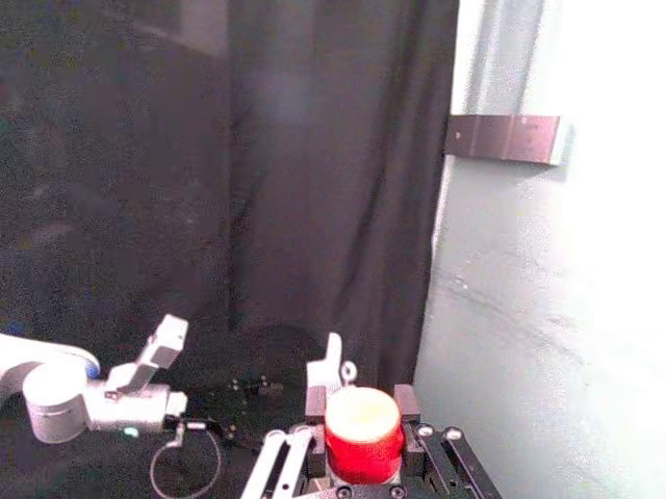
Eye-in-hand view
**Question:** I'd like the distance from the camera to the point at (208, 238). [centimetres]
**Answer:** 86 cm

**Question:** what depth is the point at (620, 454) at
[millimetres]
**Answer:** 676 mm

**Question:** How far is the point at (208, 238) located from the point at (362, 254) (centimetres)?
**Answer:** 38 cm

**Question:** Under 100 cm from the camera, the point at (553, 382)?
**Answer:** Yep

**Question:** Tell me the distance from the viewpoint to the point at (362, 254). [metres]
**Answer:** 1.03 m

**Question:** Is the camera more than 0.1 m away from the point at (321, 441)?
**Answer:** Yep

